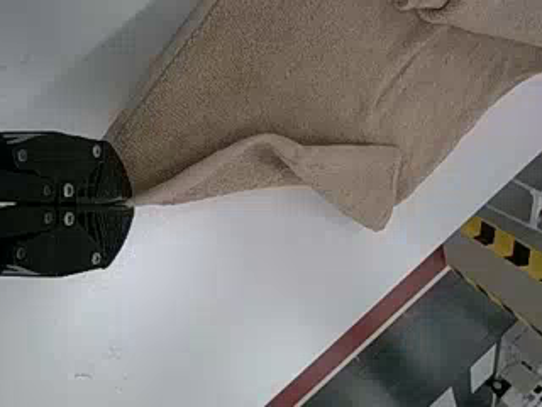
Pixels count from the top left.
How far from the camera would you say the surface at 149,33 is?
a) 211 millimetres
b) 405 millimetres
a

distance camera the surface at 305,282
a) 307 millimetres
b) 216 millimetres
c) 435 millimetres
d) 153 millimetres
c

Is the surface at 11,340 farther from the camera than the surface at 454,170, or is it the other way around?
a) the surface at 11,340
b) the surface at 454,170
b

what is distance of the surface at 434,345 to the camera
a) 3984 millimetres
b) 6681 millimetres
a

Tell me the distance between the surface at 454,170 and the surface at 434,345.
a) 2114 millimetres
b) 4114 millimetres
b

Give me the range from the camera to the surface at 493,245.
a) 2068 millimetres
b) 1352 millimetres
a

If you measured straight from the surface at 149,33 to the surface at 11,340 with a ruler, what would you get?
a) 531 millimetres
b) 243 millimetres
b

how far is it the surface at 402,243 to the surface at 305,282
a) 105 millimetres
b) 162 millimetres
b

